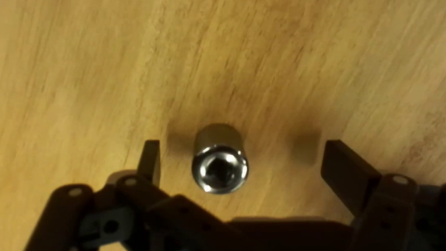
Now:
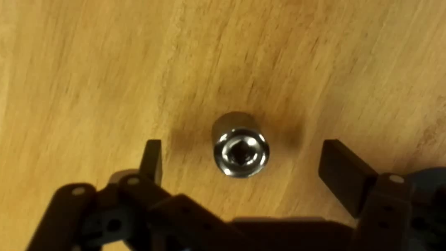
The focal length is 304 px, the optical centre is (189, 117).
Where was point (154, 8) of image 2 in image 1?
[133, 8]
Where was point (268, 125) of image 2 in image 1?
[248, 134]
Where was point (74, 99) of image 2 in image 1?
[50, 98]
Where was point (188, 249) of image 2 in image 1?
on the gripper
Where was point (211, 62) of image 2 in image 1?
[190, 66]
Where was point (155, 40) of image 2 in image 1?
[133, 41]
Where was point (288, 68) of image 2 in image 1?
[270, 76]
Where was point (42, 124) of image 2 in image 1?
[18, 121]
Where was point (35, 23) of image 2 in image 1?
[10, 18]
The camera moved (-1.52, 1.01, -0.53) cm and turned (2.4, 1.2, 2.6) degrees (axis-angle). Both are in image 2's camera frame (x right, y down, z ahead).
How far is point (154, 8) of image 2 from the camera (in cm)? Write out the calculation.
In image 1: (133, 8)
Lens distortion: small
With the camera's turn undone = (133, 8) rotated by (-2.4, -1.2, -2.6) degrees = (123, 24)
Shift in x = 123 - 154 = -31 px
Pixels from centre = 123 - 189 = -66 px
Depth = (focal length × move right - pixels from centre × move ahead) / shift = (304 × (-1.52) - (-66) × (-0.53)) / (-31) = (-462.08 - 34.98) / (-31) = -497.06 / (-31) = 16.0 cm
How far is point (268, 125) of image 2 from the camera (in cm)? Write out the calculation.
In image 1: (248, 134)
Lens distortion: small
With the camera's turn undone = (248, 134) rotated by (-2.4, -1.2, -2.6) degrees = (243, 144)
Shift in x = 243 - 268 = -25 px
Pixels from centre = 243 - 189 = 54 px
Depth = (focal length × move right - pixels from centre × move ahead) / shift = (304 × (-1.52) - 54 × (-0.53)) / (-25) = (-462.08 - (-28.62)) / (-25) = -433.46 / (-25) = 17.3 cm
